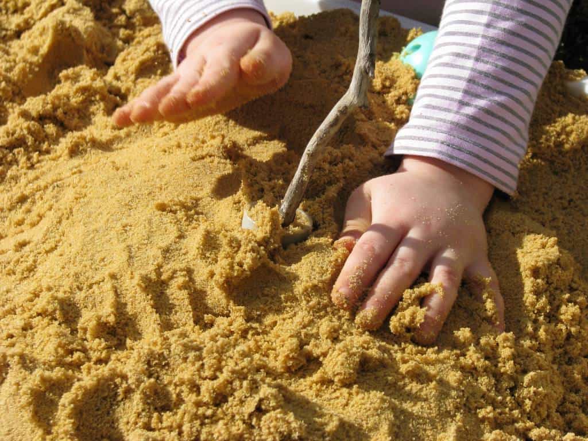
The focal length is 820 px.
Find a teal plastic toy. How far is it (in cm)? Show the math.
Location: (419, 52)
Edges: (412, 68), (431, 30)
Size in pixels = √((431 - 412)² + (68 - 30)²) = 42 px
Physical size ≈ 2.7 cm
Depth = focal length · physical size / size in pixels = 820 · 2.7 / 42 = 52.7 cm
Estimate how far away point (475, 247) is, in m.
0.426
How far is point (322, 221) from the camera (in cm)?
43.1
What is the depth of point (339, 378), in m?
0.362
